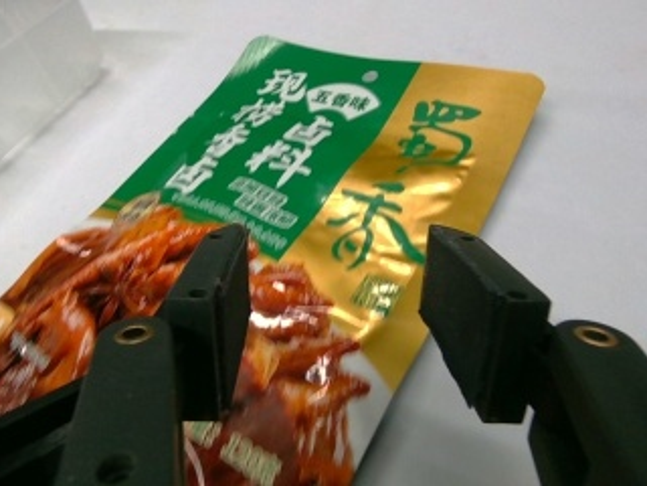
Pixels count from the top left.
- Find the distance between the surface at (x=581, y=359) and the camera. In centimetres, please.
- 6.3 cm
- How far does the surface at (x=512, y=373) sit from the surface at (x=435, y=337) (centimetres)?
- 2.4 cm
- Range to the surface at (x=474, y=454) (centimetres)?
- 12.8 cm
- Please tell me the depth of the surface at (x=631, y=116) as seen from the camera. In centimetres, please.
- 19.6 cm
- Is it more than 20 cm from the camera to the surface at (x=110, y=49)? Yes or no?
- yes
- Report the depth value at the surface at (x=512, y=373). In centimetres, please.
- 7.6 cm
